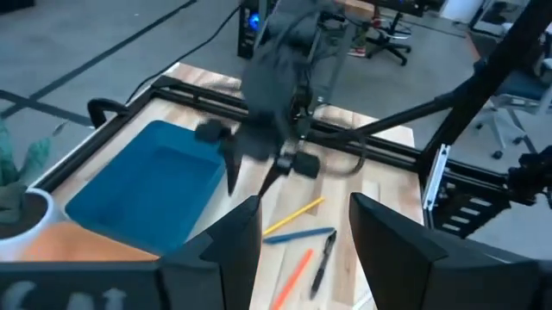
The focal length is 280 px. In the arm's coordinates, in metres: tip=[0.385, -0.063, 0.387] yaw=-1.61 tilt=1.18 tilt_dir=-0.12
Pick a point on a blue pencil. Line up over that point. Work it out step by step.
Blue pencil: at (272, 240)
Where the gripper would land: below the picture
Error right in the picture ≈ 0.051 m
Error up in the picture ≈ 0.207 m
Picture right, in the arm's axes = (cos(yaw), sin(yaw)) = (cos(-1.61), sin(-1.61)) = (-0.039, -0.999)
Picture up, in the arm's axes = (-sin(yaw), cos(yaw)) = (0.999, -0.039)
Move = error right · picture right + error up · picture up = 0.051 · (-0.039, -0.999) + 0.207 · (0.999, -0.039) = (0.205, -0.059) m
Goal = tip + move = (0.385, -0.063) + (0.205, -0.059) = (0.590, -0.122) m
Distance to move = √(0.205² + (-0.059)²) = 0.213 m
Lined up to begin with (within 0.02 m)? 0.213 ≥ 0.02, so no
